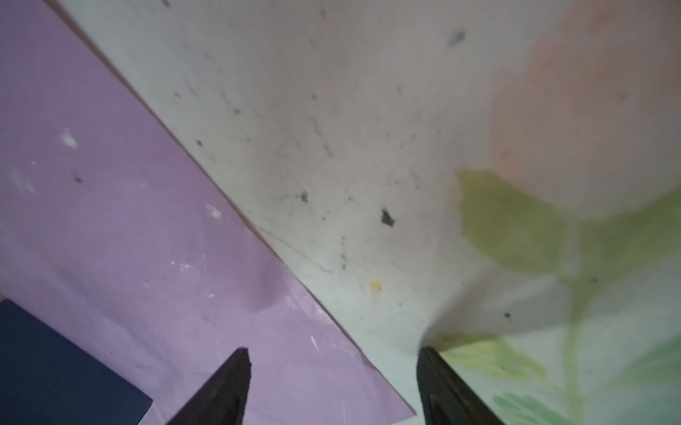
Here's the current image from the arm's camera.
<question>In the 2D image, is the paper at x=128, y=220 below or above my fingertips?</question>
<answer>Above</answer>
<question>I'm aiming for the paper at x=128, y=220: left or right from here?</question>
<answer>Left</answer>
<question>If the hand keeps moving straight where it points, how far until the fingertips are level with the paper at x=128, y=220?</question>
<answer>2.8 centimeters</answer>
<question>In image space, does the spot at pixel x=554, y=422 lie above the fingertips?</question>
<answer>No</answer>
